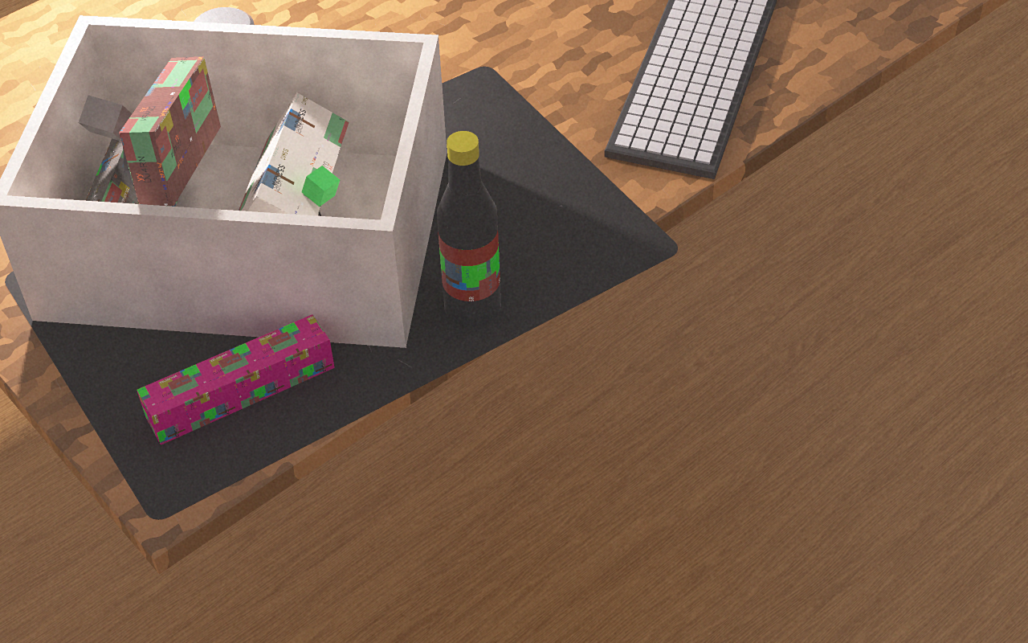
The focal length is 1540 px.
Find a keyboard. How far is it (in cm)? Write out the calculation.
Pixel: (691, 85)
Endpoints: (642, 61), (743, 97)
Apparent span = sqrt((743 - 642)^2 + (97 - 61)^2) = 107 px
Physical span ≈ 13.1 cm
Depth = focal length * physical span / apparent span = 1540 * 13.1 / 107 = 188.5 cm
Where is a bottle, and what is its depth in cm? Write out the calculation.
Pixel: (468, 238)
Endpoints: (437, 231), (497, 227)
Apparent span = sqrt((497 - 437)^2 + (231 - 227)^2) = 60 px
Physical span ≈ 5.9 cm
Depth = focal length * physical span / apparent span = 1540 * 5.9 / 60 = 151.4 cm
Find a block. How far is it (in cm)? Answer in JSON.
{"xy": [104, 117], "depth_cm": 161.8}
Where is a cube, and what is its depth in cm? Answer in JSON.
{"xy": [320, 186], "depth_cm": 155.8}
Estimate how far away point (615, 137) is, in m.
1.780
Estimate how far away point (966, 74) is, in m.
3.149
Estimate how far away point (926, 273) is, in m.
2.782
